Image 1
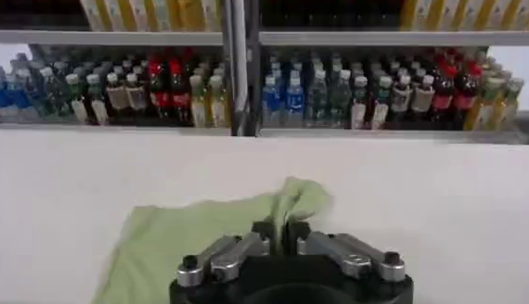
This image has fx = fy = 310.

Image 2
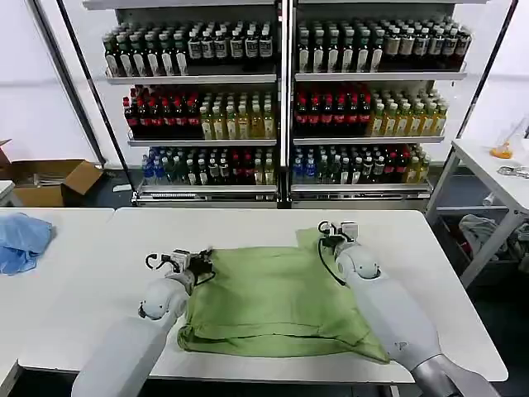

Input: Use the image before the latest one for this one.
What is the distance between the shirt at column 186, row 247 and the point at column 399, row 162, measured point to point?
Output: 20.1 cm
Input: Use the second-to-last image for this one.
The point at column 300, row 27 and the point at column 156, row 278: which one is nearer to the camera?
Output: The point at column 156, row 278
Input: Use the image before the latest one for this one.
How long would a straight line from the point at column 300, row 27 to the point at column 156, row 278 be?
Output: 90.5 cm
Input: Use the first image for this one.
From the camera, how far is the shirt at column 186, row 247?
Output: 21.2 cm
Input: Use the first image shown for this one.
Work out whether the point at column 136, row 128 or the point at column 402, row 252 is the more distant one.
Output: The point at column 136, row 128
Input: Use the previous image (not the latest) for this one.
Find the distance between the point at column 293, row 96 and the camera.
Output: 105.2 cm
